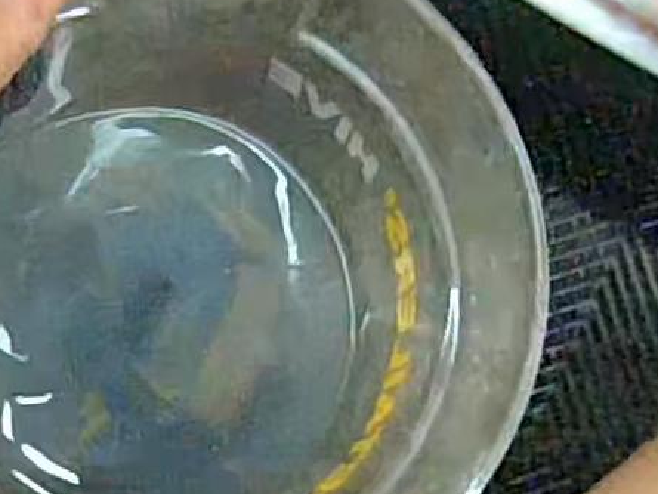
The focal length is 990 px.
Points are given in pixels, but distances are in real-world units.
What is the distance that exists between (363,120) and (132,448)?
0.862 feet

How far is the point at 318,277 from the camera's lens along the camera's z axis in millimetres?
679

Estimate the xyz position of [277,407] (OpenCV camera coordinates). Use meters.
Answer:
(-0.035, 0.109, 0.673)

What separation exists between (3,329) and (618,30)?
0.38 m

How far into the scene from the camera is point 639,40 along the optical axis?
1.694 ft

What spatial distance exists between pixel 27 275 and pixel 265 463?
8.04 inches

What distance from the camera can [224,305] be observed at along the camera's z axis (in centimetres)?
67.2

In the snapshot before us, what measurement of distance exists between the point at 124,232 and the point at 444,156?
0.24 m

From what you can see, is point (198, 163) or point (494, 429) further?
point (198, 163)

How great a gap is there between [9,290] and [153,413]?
127 millimetres

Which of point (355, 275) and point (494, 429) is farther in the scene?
point (355, 275)

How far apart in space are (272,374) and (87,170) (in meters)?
0.18

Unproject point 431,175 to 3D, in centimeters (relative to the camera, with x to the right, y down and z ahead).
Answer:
(5.0, -3.6, 53.2)

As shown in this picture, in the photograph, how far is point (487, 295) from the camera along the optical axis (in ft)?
1.66

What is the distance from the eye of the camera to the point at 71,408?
2.065 ft

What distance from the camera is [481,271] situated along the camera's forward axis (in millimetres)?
510

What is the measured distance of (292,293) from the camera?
67.9 cm

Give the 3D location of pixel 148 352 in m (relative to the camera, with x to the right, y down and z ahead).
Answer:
(-0.121, 0.071, 0.657)

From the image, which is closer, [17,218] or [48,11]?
[48,11]

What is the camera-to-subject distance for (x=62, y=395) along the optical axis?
0.63m

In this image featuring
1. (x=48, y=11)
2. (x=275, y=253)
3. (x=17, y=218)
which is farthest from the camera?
(x=275, y=253)

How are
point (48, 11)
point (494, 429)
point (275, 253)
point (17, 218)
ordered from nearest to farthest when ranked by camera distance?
point (48, 11)
point (494, 429)
point (17, 218)
point (275, 253)

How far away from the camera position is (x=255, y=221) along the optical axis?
675 millimetres
